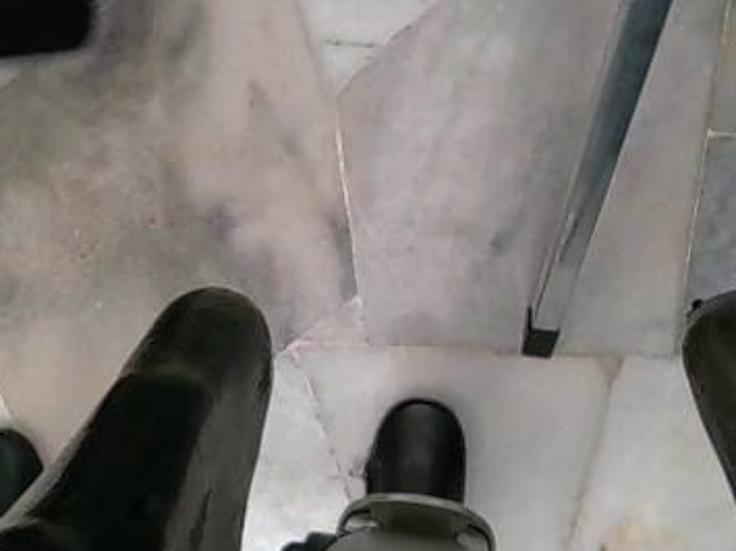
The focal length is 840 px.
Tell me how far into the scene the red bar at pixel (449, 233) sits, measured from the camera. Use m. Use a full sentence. I don't see a red bar.
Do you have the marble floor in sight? yes
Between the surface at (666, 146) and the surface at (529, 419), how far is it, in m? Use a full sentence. distance from the surface at (529, 419) to the surface at (666, 146) is roughly 0.234 m
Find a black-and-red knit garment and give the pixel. This photo doesn't show any black-and-red knit garment.
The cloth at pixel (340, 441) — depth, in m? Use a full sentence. The camera can't see the cloth from here.
